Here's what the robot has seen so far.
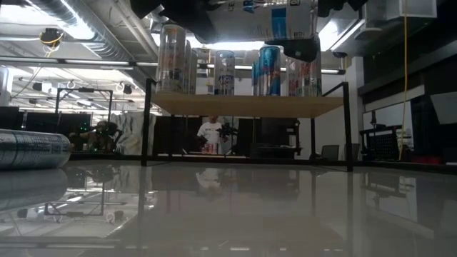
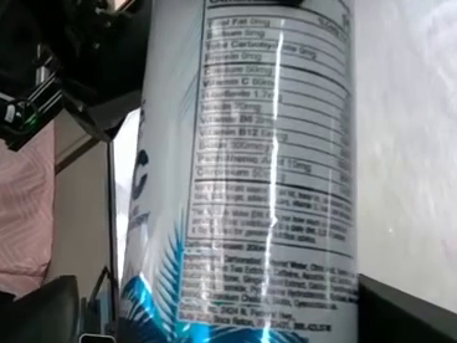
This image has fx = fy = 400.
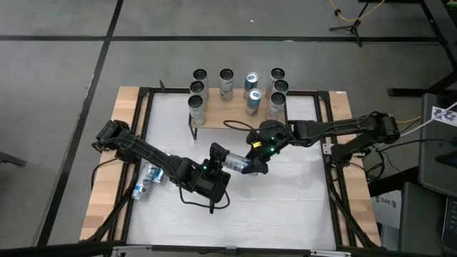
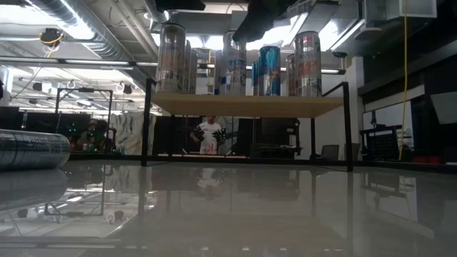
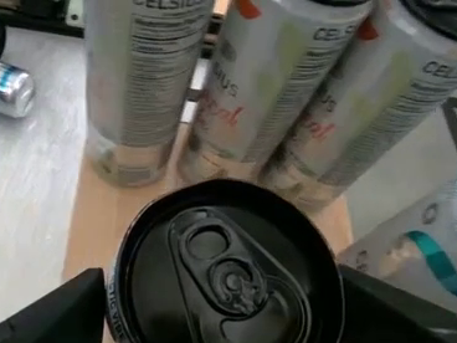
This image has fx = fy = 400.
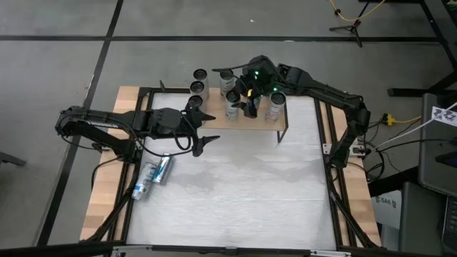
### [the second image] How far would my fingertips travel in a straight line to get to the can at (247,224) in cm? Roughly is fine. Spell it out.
Four centimetres

